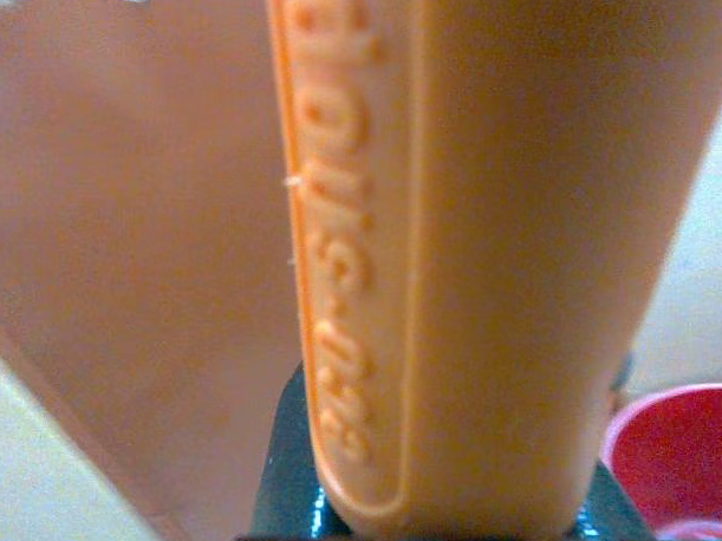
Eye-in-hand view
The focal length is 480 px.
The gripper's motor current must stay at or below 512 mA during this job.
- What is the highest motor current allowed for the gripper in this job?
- 512 mA
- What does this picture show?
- A blurry close-up of an orange plastic piece with raised lettering, with a dark object behind its lower end, a brown surface to the left and a pinkish-red round object to the right.
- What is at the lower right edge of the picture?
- A pinkish-red rounded object
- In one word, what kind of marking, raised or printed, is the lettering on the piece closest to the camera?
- Raised
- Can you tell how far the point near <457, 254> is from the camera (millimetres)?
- 49 mm
